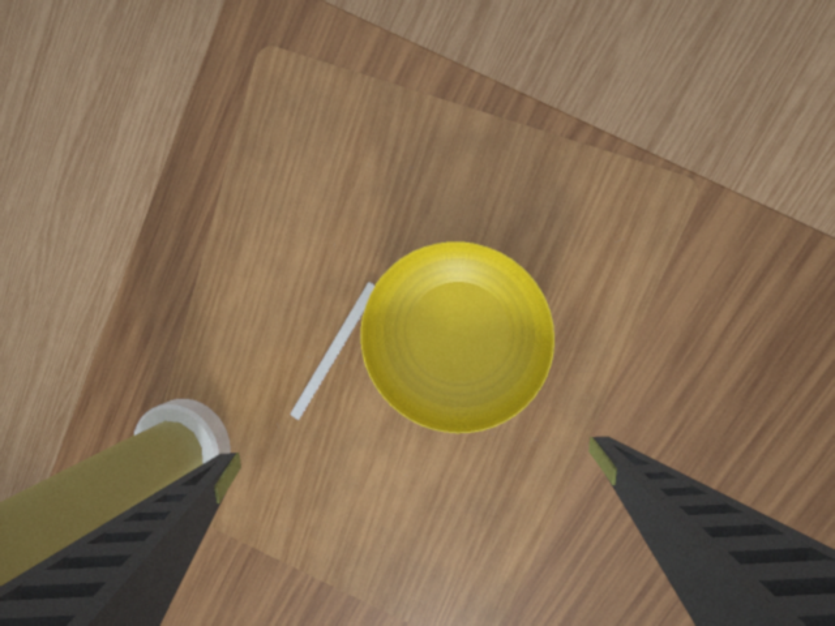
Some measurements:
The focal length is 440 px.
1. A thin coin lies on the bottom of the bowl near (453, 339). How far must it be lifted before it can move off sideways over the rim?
38 mm
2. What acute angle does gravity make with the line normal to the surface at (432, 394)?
36°
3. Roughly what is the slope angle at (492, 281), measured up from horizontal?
32°
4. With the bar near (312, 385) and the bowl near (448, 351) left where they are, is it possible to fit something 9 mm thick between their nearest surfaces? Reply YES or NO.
YES
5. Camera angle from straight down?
12°
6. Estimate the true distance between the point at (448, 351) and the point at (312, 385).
126 mm
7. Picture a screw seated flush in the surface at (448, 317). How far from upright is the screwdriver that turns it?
0°
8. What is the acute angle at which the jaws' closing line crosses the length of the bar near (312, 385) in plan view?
56°
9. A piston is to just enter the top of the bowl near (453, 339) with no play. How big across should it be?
141 mm
